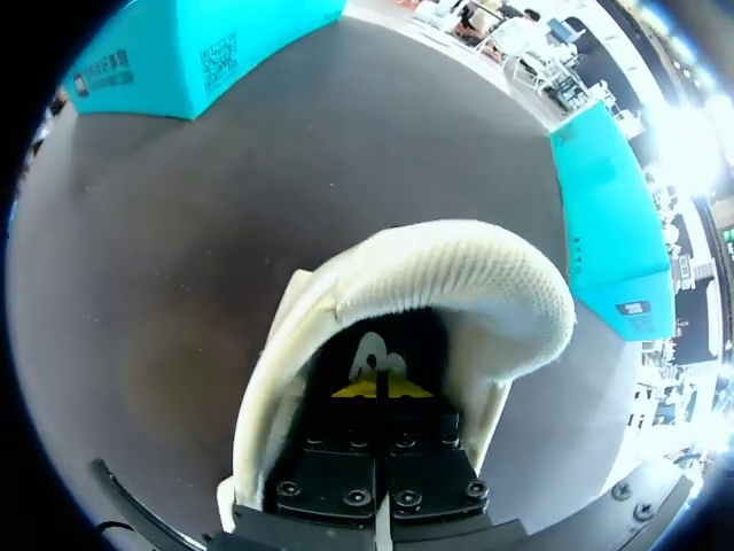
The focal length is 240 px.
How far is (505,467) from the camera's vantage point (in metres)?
0.160

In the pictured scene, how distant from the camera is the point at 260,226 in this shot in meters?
0.131

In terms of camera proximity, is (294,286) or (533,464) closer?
(294,286)

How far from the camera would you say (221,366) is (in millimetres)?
110

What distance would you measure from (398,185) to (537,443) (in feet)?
0.956

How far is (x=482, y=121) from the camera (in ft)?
0.747

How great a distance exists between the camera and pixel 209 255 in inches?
4.62

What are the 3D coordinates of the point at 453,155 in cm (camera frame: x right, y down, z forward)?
(6.5, -11.7, 19.4)

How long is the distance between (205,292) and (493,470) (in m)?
0.269

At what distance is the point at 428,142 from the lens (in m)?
0.187

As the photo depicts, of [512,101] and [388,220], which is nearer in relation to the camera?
[388,220]

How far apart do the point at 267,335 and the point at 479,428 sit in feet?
0.377

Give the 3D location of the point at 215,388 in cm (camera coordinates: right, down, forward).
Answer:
(-9.8, 6.2, 10.6)

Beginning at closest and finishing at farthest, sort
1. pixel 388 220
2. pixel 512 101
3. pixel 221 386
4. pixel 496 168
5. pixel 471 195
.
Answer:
pixel 221 386
pixel 388 220
pixel 471 195
pixel 496 168
pixel 512 101

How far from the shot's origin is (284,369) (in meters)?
0.050

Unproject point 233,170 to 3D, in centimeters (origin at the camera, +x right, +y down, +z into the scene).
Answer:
(-10.2, -7.6, 12.8)

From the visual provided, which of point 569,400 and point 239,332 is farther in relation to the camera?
point 569,400

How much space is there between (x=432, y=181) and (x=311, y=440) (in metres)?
0.186

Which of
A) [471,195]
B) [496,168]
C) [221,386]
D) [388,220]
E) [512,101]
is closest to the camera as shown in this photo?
[221,386]

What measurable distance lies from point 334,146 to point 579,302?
32.5 centimetres

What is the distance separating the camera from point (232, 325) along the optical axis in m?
0.117

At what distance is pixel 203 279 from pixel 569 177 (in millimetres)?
427

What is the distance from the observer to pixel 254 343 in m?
0.120
